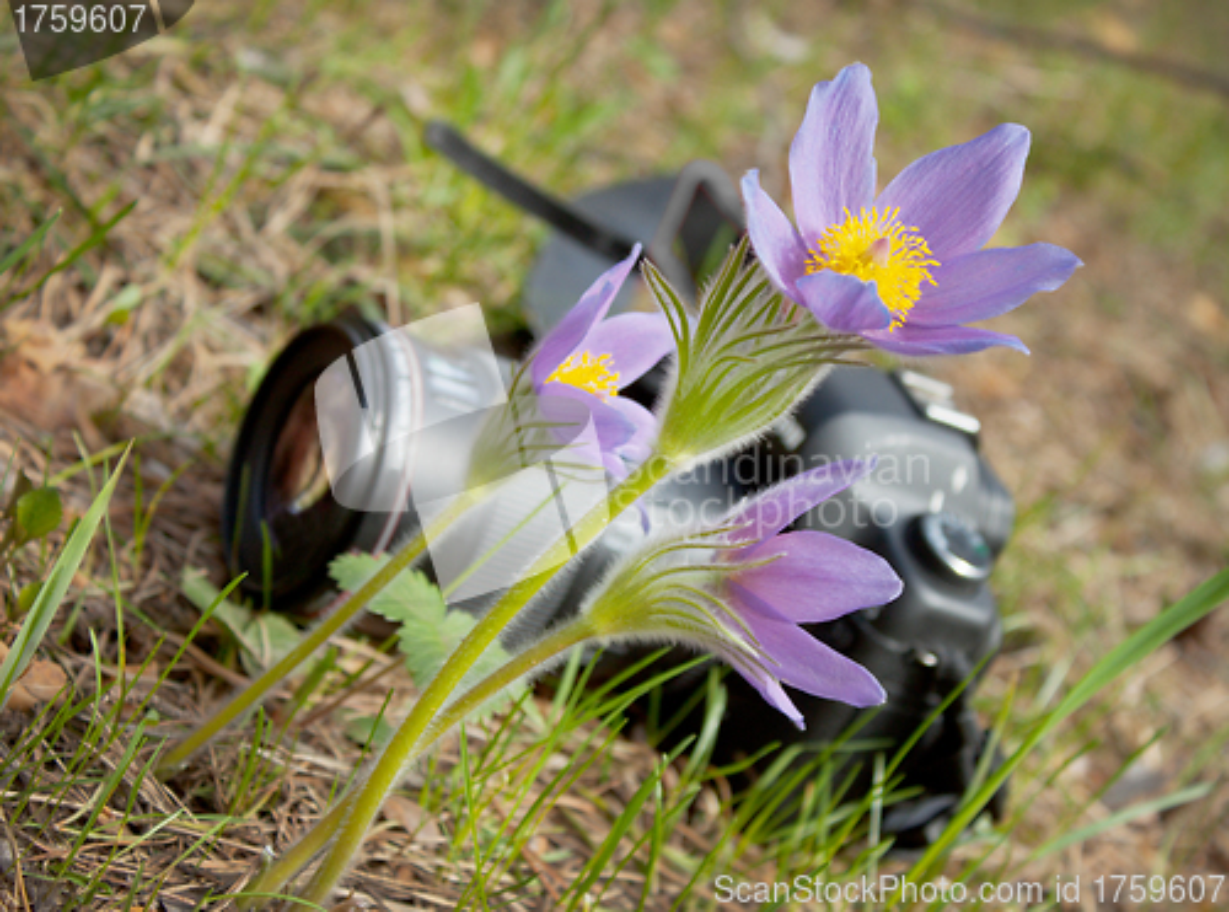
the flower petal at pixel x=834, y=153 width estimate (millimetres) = 14
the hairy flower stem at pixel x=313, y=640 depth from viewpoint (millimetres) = 297
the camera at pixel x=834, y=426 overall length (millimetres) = 183
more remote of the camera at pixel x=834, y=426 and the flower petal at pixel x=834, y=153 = camera
